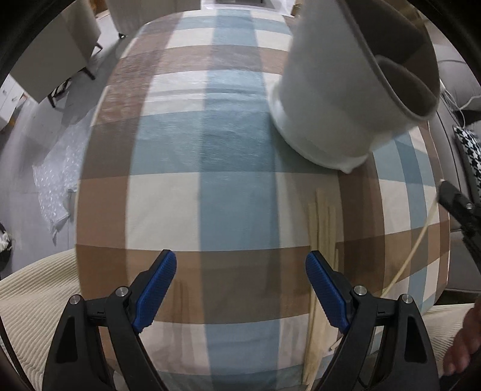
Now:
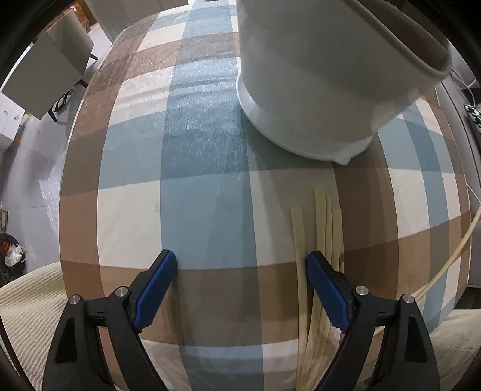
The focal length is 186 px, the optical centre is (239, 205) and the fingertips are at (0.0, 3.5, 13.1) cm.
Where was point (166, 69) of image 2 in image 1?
[200, 72]
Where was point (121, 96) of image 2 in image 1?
[153, 89]
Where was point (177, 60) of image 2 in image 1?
[209, 65]
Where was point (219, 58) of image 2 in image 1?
[248, 71]
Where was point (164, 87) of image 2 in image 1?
[199, 89]
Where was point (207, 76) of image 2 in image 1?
[239, 85]
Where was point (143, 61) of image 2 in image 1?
[174, 59]
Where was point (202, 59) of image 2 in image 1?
[233, 68]
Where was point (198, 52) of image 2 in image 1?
[229, 61]
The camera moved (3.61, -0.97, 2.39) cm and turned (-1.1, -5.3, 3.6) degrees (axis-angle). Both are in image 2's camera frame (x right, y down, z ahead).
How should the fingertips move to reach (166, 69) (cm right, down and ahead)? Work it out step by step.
In image 1: (200, 72)
Lens distortion: too large to triangulate
Estimated depth ≈ 14.1 cm
Right of the camera ≈ -7.5 cm
Down from the camera ≈ -13.9 cm
Offset = (right, down, depth) - fingertips = (-7.5, -13.9, 14.1) - (0.0, 3.5, 13.1) = (-7.5, -17.4, 1.0) cm
Between the fingers? no
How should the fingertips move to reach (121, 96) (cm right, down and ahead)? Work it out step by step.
In image 1: (153, 89)
Lens distortion: too large to triangulate
Estimated depth ≈ 13.7 cm
Right of the camera ≈ -12.2 cm
Down from the camera ≈ -11.2 cm
Offset = (right, down, depth) - fingertips = (-12.2, -11.2, 13.7) - (0.0, 3.5, 13.1) = (-12.2, -14.7, 0.6) cm
Between the fingers? no
